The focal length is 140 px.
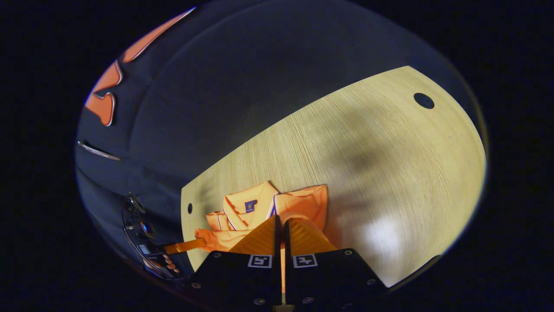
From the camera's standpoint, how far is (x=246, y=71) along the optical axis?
18.0cm

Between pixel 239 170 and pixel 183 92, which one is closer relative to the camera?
pixel 183 92

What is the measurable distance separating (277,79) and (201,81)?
135 mm

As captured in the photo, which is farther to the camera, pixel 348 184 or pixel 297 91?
pixel 297 91

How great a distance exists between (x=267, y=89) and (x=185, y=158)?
340mm

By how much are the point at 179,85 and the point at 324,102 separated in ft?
1.023

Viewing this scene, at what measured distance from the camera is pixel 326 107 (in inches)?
11.27

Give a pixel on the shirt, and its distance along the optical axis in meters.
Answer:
(303, 201), 0.219 meters

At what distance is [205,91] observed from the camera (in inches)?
7.64

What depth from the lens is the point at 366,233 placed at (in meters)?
0.150

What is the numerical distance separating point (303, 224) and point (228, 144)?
12.53 inches

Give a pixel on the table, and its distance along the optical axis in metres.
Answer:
(389, 173), 0.167 metres

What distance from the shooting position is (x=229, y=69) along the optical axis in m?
0.167

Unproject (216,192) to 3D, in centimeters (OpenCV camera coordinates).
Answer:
(-18.4, 11.2, 38.3)

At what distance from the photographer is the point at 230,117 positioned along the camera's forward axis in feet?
0.911

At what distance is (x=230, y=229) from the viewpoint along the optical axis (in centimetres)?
29.0

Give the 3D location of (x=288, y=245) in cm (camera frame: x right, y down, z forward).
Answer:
(0.8, 7.3, 8.6)

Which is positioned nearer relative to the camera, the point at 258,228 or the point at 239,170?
the point at 258,228

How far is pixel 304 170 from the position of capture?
0.852 ft
